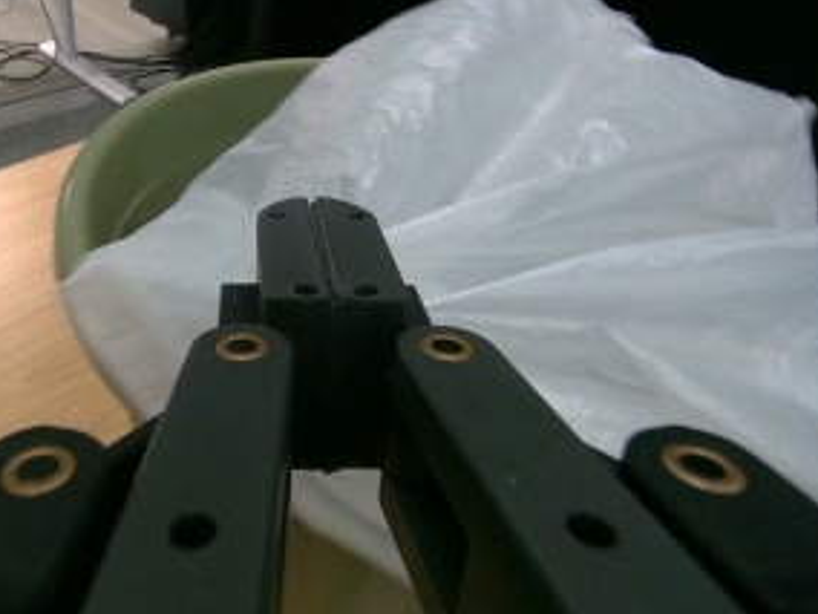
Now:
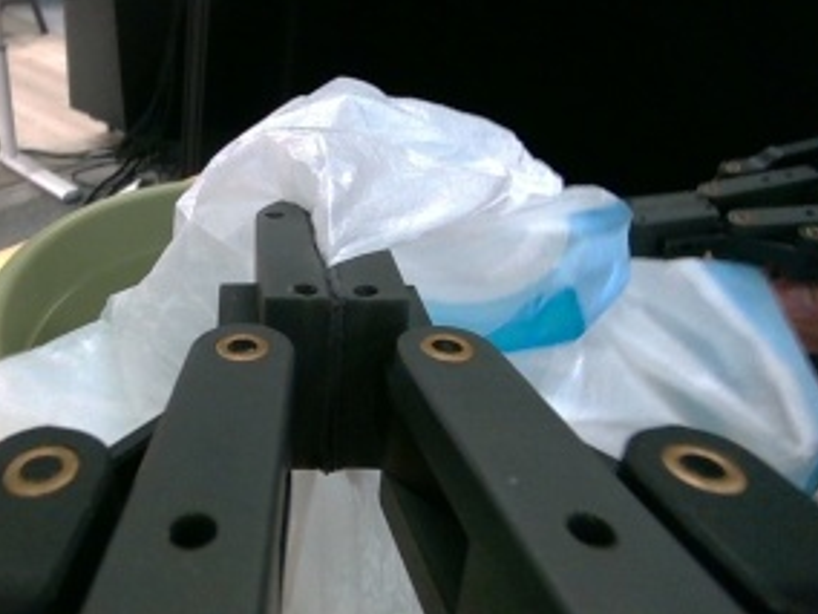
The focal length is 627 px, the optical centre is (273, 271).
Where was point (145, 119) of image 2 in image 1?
[208, 23]
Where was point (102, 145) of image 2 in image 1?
[162, 51]
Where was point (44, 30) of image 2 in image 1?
out of view
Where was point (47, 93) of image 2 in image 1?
out of view
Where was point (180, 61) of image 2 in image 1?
out of view
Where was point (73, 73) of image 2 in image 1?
out of view
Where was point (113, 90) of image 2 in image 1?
out of view
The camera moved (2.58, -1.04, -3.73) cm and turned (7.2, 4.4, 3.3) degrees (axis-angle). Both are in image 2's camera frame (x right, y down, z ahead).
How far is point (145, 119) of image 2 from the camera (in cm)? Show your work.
Match in image 1: (208, 23)
Lens distortion: small
With the camera's turn undone = (208, 23) rotated by (-7.2, -4.4, -3.3) degrees = (151, 113)
Parallax in x = 151 - 145 = 6 px, too small to triangulate
Depth ≈ 196.3 cm
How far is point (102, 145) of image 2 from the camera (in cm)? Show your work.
Match in image 1: (162, 51)
Lens distortion: small
With the camera's turn undone = (162, 51) rotated by (-7.2, -4.4, -3.3) degrees = (106, 141)
Parallax in x = 106 - 102 = 4 px, too small to triangulate
Depth ≈ 233.0 cm
